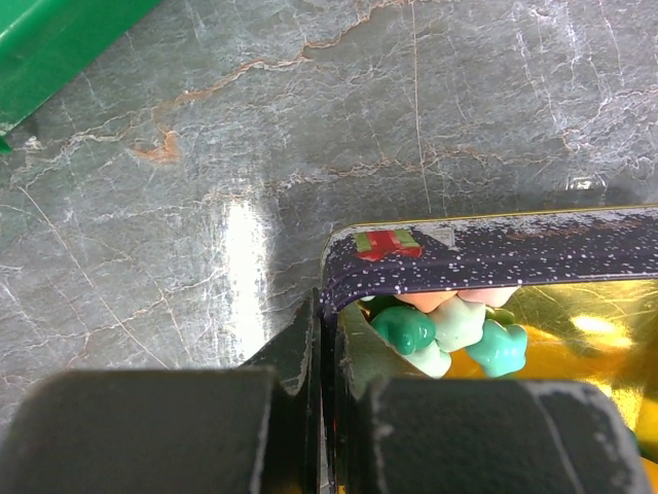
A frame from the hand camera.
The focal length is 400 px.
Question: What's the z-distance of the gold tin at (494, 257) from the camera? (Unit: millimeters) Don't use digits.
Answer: one hundred six millimetres

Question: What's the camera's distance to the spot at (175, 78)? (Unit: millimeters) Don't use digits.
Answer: one hundred fifty-five millimetres

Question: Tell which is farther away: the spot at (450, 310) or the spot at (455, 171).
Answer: the spot at (455, 171)

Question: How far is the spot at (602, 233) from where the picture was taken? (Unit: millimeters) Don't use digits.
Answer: one hundred fifteen millimetres

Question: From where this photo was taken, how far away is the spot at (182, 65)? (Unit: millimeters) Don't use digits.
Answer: one hundred fifty-four millimetres

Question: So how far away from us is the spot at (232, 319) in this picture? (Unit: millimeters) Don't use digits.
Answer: one hundred seventy-seven millimetres

